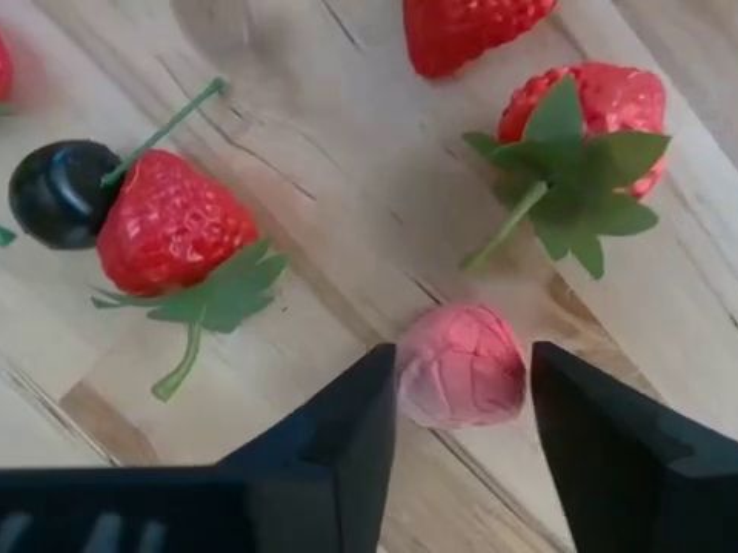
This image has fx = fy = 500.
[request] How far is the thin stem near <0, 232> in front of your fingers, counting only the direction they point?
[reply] 2.5 cm.
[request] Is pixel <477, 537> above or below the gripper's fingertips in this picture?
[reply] Below.
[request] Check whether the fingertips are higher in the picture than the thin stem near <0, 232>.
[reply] No.
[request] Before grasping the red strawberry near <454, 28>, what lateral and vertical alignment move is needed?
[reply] Left by 0.5 cm, then up by 6.7 cm.
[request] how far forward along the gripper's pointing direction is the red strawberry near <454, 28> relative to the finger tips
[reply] 1.0 cm.
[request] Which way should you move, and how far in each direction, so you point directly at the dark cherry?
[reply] Left by 8.9 cm, then up by 3.4 cm.
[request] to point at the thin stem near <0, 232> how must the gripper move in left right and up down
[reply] Left by 11.7 cm, then up by 2.3 cm.
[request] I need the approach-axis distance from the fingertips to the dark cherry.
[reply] 1.0 cm.
